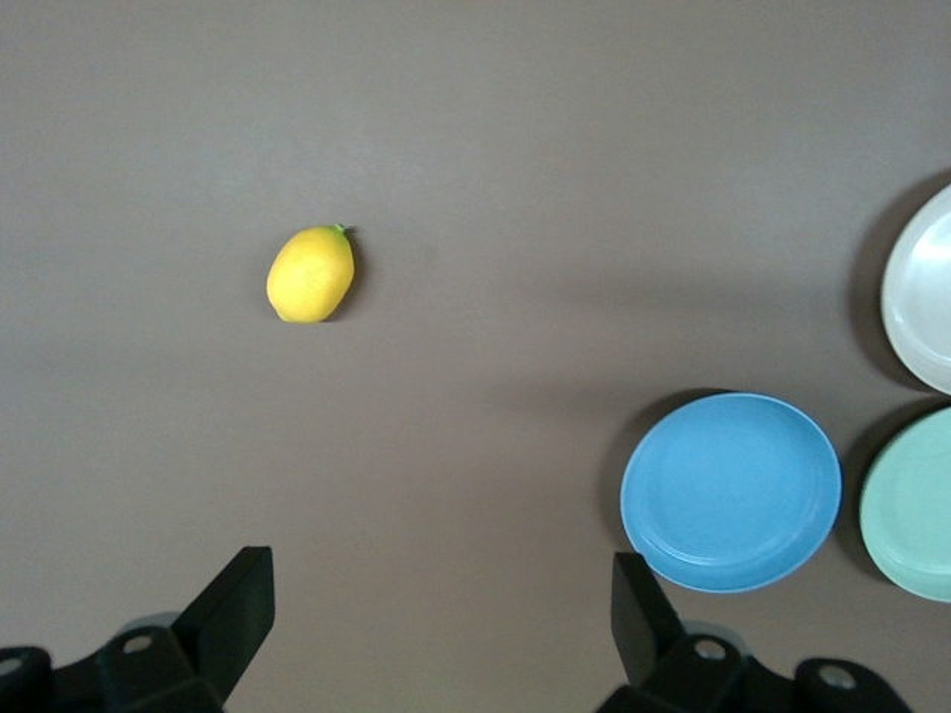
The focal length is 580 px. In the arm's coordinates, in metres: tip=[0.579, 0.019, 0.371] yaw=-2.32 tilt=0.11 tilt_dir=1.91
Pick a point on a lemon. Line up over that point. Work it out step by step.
Lemon: pixel (312, 271)
Where the gripper would land: (490, 354)
Error right in the picture ≈ -0.142 m
Error up in the picture ≈ 0.081 m
Picture right, in the arm's axes = (cos(yaw), sin(yaw)) = (cos(-2.32), sin(-2.32)) = (-0.681, -0.732)
Picture up, in the arm's axes = (-sin(yaw), cos(yaw)) = (0.732, -0.681)
Move = error right · picture right + error up · picture up = -0.142 · (-0.681, -0.732) + 0.081 · (0.732, -0.681) = (0.156, 0.049) m
New position = tip + move = (0.579, 0.019) + (0.156, 0.049) = (0.735, 0.068) m
Distance to move = √(0.156² + 0.049²) = 0.164 m
Lined up to begin with (within 0.02 m)? 0.164 ≥ 0.02, so no
